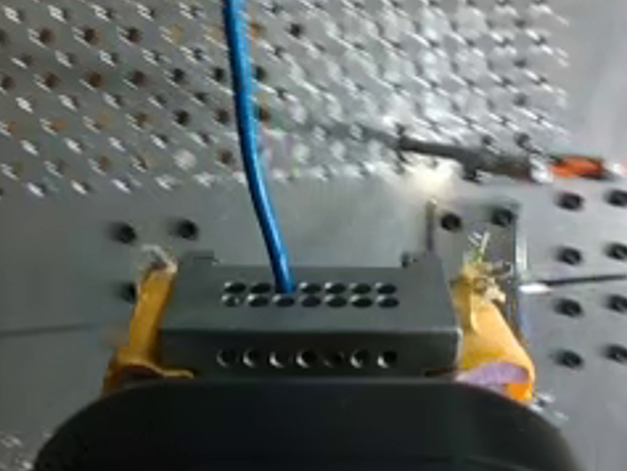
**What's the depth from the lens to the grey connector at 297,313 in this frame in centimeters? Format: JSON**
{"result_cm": 11.0}

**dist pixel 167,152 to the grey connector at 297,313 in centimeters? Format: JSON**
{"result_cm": 30.4}

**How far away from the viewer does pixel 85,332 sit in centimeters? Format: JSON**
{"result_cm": 40.2}

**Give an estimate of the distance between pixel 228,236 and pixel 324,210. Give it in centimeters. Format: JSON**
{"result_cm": 5.5}

